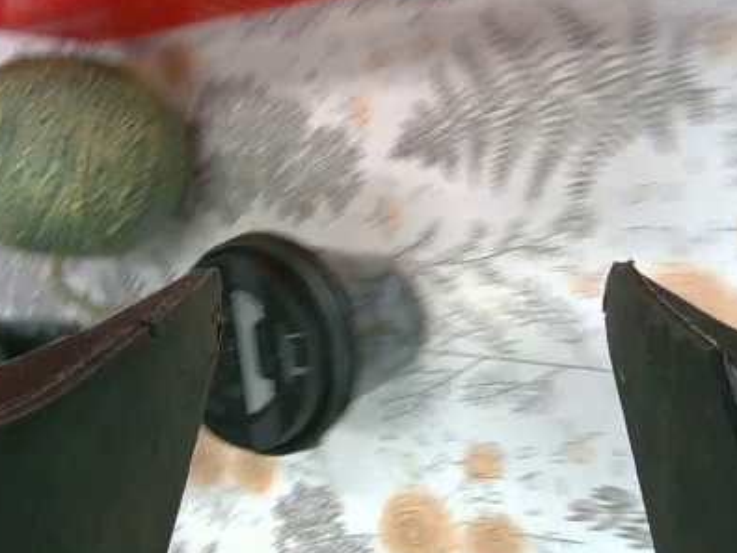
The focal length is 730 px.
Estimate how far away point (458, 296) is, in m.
0.363
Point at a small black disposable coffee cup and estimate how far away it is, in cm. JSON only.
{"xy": [326, 324], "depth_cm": 27.7}
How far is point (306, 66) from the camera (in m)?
0.414
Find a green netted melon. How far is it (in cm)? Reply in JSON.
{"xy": [69, 157], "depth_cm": 35.3}
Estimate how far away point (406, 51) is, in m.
0.385
